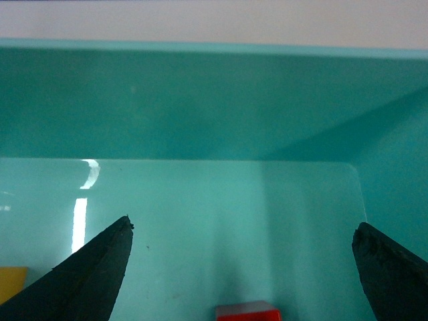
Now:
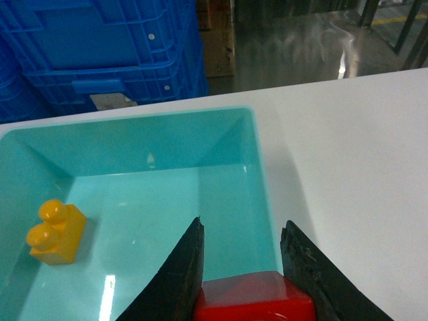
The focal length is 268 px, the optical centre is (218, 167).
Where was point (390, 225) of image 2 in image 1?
out of view
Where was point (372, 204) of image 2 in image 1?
out of view
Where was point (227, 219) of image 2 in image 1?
[332, 294]
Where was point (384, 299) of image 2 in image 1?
out of view
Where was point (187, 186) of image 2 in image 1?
[243, 206]
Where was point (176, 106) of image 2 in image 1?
[202, 12]
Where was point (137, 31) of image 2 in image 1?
out of view
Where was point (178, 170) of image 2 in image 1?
[222, 165]
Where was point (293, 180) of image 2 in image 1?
out of view
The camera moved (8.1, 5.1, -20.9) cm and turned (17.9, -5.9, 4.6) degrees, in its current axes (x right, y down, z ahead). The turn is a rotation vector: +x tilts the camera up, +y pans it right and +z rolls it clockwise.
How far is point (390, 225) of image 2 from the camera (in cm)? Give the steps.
Same point in image 1: out of view, so can't triangulate
Estimated depth ~ 31.4 cm
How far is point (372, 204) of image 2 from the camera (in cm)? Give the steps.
Same point in image 1: out of view, so can't triangulate
Estimated depth ~ 33.5 cm
